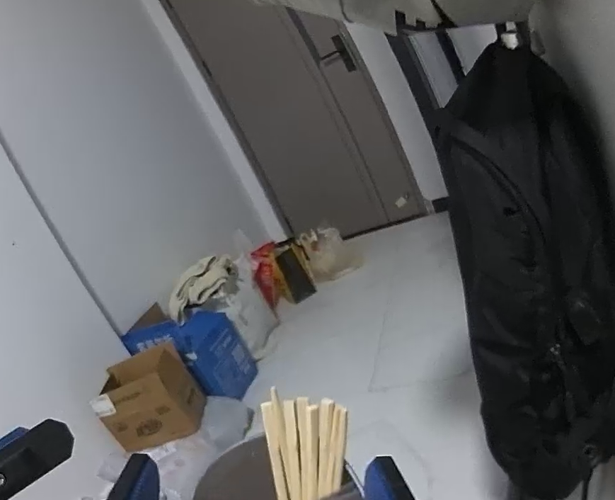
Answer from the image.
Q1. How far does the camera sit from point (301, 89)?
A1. about 7.6ft

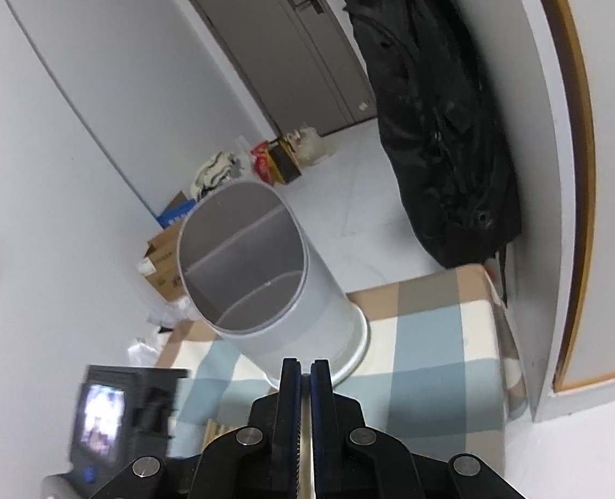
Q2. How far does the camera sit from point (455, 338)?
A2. about 0.9ft

